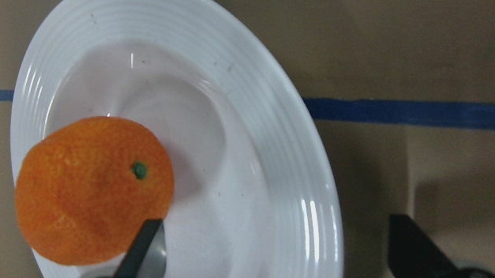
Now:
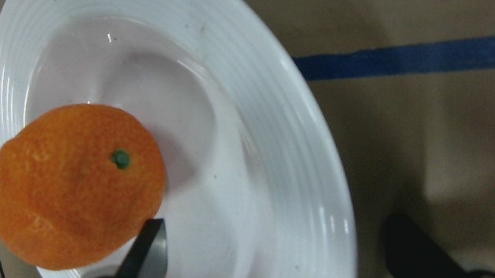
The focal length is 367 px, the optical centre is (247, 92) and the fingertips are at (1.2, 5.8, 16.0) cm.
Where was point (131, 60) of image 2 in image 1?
[154, 81]
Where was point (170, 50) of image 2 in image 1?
[194, 78]
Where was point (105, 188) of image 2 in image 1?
[124, 195]
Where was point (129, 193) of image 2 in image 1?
[144, 201]
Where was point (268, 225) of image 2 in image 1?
[265, 242]
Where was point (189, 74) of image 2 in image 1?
[206, 100]
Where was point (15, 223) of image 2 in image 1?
[40, 219]
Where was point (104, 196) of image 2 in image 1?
[123, 202]
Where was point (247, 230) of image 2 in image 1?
[244, 246]
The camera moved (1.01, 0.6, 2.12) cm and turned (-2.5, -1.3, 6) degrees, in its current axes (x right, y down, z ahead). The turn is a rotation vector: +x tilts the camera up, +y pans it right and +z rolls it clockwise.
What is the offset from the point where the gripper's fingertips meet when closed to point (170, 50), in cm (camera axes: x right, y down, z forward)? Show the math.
In image 1: (194, 78)
Lens distortion: small
With the camera's turn undone = (194, 78) rotated by (2.5, 1.3, -6) degrees = (200, 67)
Parallax in x = 200 - 170 = 30 px
Pixels from centre = 200 - 247 = -47 px
Depth = (focal length · move right - pixels from centre · move ahead) / parallax = (367 · 1.01 - (-47) · 2.12) / 30 = (370.67 - (-99.64)) / 30 = 470.31 / 30 = 15.7 cm
Right of the camera = (x - centre x) · depth / focal length = (170 - 247) · 15.7 / 367 = -3.3 cm
Down from the camera = (y - centre y) · depth / focal length = (50 - 92) · 15.7 / 367 = -1.8 cm
From the fingertips = (right, down, depth) - fingertips = (-3.3, -1.8, 15.7) - (1.2, 5.8, 16.0) = (-4.5, -7.6, -0.3) cm
Between the fingers? no
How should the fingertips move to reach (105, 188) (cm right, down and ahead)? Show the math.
In image 1: (124, 195)
Lens distortion: small
With the camera's turn undone = (124, 195) rotated by (2.5, 1.3, -6) degrees = (145, 189)
Parallax in x = 145 - 105 = 40 px
Pixels from centre = 145 - 247 = -102 px
Depth = (focal length · move right - pixels from centre · move ahead) / parallax = (367 · 1.01 - (-102) · 2.12) / 40 = (370.67 - (-216.24)) / 40 = 586.91 / 40 = 14.7 cm
Right of the camera = (x - centre x) · depth / focal length = (105 - 247) · 14.7 / 367 = -5.7 cm
Down from the camera = (y - centre y) · depth / focal length = (188 - 92) · 14.7 / 367 = 3.8 cm
From the fingertips = (right, down, depth) - fingertips = (-5.7, 3.8, 14.7) - (1.2, 5.8, 16.0) = (-6.9, -2.0, -1.3) cm
Between the fingers? no
